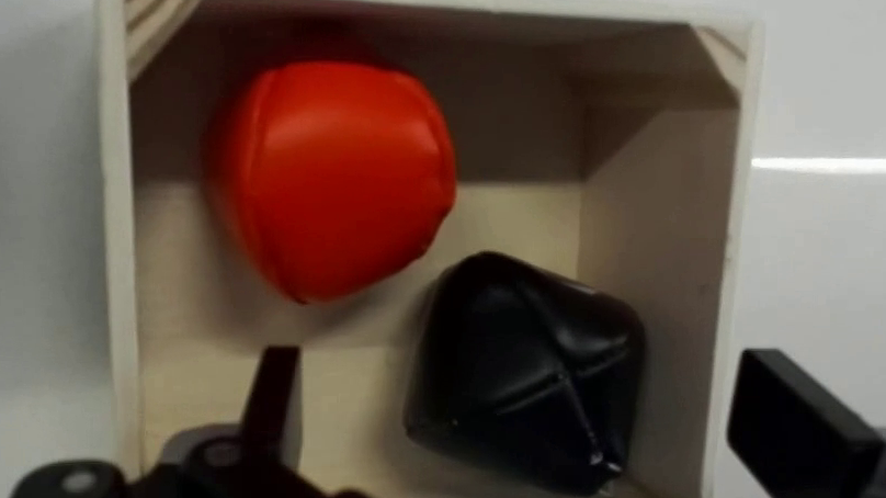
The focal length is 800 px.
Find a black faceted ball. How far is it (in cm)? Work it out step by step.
Pixel: (531, 392)
Endpoints: (422, 336), (638, 411)
Apparent size = sqrt((638 - 422)^2 + (411 - 336)^2) = 229 px
Real size: about 5.3 cm
Depth = focal length * real size / apparent size = 800 * 5.3 / 229 = 18.5 cm
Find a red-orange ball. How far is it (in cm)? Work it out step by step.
Pixel: (340, 177)
Endpoints: (254, 66), (407, 265)
Apparent size = sqrt((407 - 254)^2 + (265 - 66)^2) = 251 px
Real size: about 5.4 cm
Depth = focal length * real size / apparent size = 800 * 5.4 / 251 = 17.2 cm
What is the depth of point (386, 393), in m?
0.223
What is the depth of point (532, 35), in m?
0.186
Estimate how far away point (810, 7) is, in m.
0.238
